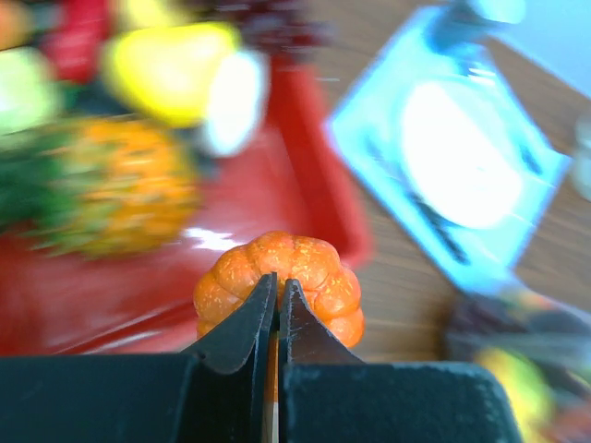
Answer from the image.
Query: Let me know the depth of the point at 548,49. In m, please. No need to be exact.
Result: 0.56 m
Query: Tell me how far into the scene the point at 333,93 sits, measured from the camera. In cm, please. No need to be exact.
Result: 41 cm
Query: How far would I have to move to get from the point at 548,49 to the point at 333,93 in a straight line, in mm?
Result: 408 mm
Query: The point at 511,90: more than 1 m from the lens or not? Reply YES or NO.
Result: NO
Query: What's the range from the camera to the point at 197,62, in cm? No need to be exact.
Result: 25 cm
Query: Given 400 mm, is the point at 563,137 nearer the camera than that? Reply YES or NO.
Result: NO
